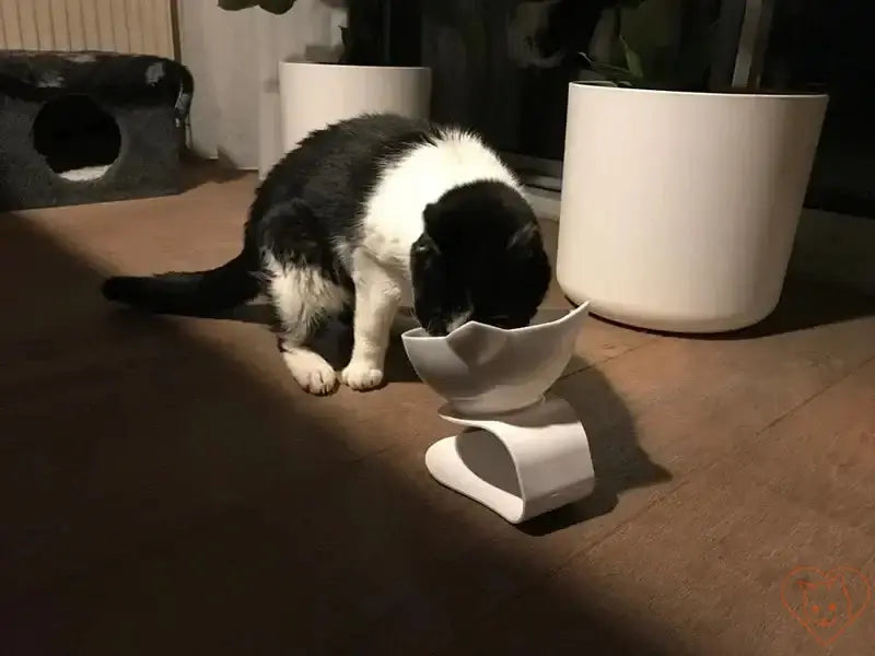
range to the large white planter at (x=681, y=203): 1.42 metres
the curved bowl stand len: 0.15 metres
the large white planter at (x=681, y=203) est. width: 0.37 metres
